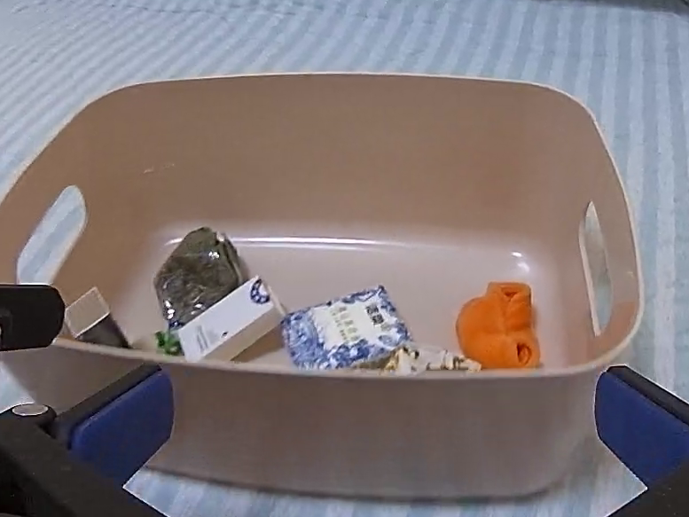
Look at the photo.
Operator: For someone standing in front of the camera and facing it, is the white box at [231, 325] to their left or right?
Robot: right
Operator: Which side edge of the image, left or right, would the orange cloth at [500, 322] reach first if pushed sideways along the shortest route out?
Robot: right
Operator: Which border of the frame, left or right, lies furthest from the white box at [231, 325]?
Robot: right
